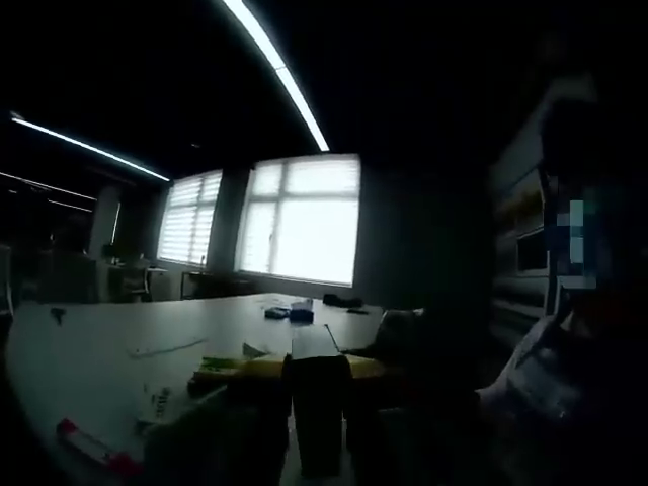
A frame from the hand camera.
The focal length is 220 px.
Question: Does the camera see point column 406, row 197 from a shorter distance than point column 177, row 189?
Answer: Yes

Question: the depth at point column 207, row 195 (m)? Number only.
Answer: 3.42

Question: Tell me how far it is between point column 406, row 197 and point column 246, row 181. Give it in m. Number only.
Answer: 2.37

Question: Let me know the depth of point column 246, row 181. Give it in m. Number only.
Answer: 3.09

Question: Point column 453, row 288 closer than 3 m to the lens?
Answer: Yes

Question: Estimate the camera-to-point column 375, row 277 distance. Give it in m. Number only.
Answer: 2.38

